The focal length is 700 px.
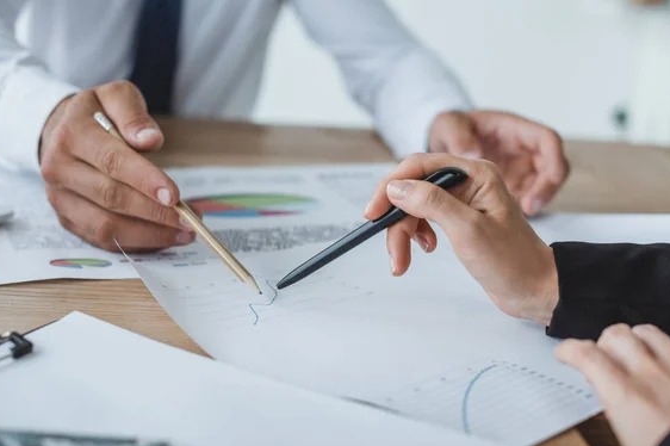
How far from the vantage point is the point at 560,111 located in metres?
2.35

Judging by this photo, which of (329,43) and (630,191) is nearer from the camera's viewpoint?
(630,191)

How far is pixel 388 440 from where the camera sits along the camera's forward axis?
0.33 m

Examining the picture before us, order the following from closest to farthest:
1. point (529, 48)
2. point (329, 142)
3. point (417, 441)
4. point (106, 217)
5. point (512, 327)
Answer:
point (417, 441), point (512, 327), point (106, 217), point (329, 142), point (529, 48)

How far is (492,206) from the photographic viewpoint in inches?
18.3

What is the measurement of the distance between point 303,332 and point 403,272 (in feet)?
0.31

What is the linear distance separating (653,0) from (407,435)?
2189 mm

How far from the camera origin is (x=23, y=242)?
554 mm

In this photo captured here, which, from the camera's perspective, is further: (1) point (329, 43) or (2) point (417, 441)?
(1) point (329, 43)

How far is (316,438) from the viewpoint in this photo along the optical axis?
1.08 feet

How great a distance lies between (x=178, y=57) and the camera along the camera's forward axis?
103 centimetres

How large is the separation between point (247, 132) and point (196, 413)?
67 centimetres

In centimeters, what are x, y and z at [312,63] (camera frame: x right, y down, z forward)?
(-7, -51, 225)

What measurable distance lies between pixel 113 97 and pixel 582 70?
202cm

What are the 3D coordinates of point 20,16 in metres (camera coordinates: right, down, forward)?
(-0.44, -0.29, 0.98)

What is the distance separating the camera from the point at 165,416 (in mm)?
337

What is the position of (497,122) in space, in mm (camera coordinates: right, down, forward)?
(188, -116, 816)

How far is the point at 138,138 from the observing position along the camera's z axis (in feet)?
1.78

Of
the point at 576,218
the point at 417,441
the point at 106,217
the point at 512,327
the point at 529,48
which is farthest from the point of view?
the point at 529,48

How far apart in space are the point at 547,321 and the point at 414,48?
2.19 ft

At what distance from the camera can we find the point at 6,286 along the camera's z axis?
479mm

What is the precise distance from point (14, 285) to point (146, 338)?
130mm

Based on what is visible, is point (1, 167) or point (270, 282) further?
point (1, 167)
